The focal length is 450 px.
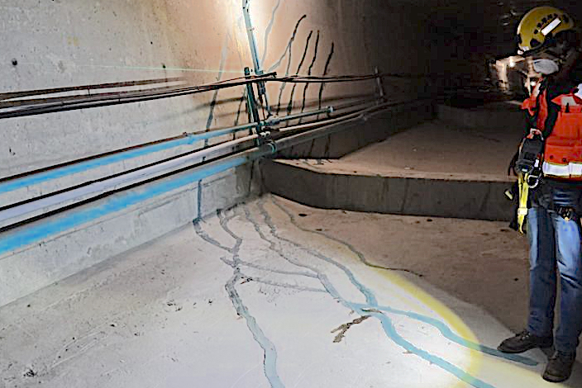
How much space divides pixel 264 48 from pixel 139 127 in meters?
1.91

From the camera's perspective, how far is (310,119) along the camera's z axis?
5514 millimetres

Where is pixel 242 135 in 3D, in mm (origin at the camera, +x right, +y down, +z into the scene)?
(-469, -563, 4299)

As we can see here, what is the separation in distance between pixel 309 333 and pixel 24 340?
55.4 inches

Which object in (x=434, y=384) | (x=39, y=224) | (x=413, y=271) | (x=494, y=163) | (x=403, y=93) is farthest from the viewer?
(x=403, y=93)

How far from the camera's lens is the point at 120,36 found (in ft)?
9.97

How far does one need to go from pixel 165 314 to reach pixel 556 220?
192 centimetres

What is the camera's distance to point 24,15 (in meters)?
2.49

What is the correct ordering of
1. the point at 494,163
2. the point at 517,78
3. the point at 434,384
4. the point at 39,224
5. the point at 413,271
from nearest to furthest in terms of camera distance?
the point at 434,384 → the point at 39,224 → the point at 413,271 → the point at 494,163 → the point at 517,78

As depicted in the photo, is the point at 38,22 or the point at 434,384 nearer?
the point at 434,384

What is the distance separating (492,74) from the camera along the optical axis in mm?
15305

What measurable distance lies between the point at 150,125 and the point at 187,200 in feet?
2.32

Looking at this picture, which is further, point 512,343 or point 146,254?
point 146,254

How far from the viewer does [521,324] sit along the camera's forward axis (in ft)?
7.68

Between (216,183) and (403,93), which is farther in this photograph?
(403,93)

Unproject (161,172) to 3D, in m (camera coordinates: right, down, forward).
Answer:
(-0.97, -0.17, 3.34)

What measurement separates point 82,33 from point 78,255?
1.43m

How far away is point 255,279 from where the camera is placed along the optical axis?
2798 millimetres

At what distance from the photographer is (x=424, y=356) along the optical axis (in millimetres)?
2074

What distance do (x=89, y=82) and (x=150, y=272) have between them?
51.0 inches

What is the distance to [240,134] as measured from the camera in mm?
4294

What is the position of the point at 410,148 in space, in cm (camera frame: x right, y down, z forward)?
(160, -62, 611)

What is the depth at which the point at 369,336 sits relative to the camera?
2217 millimetres
